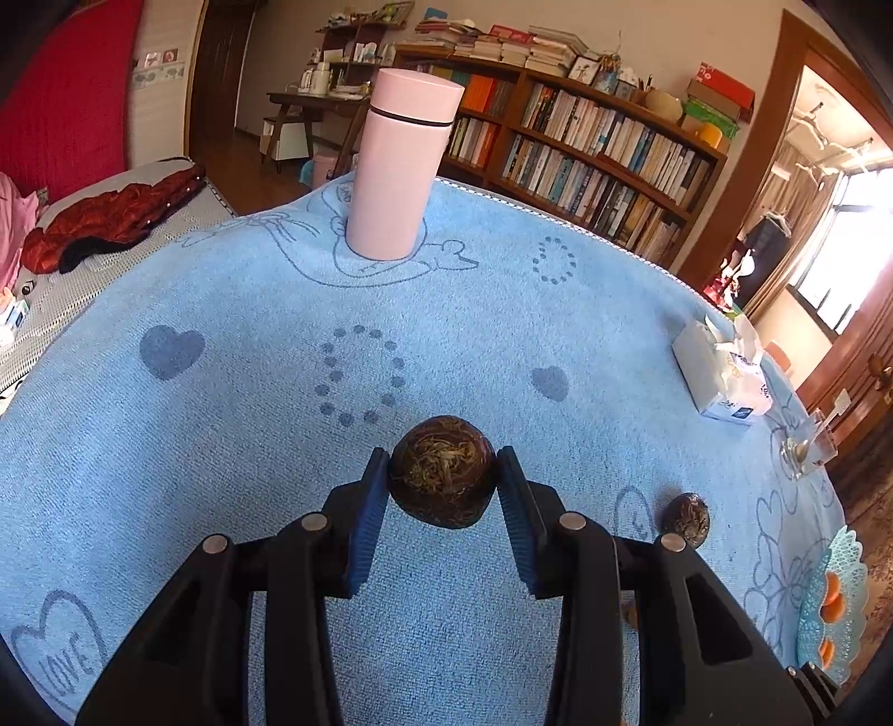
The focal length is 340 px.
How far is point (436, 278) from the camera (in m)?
0.276
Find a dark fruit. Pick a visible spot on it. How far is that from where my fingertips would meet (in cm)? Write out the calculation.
Where the fingertips would meet: at (442, 457), depth ~ 13.1 cm
Dark fruit: at (442, 481), depth ~ 11.2 cm
Ahead = object depth - fingertip depth = 11.2 - 13.1 = -1.9 cm
Right of the fingertips ~ 0.0 cm
Down from the fingertips ~ 0.3 cm
Straight-line distance = sqrt(ahead**2 + right**2 + down**2) = sqrt((-1.9)**2 + 0.0**2 + 0.3**2) = 1.9 cm
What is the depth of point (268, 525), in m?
0.118
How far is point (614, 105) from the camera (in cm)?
83.7
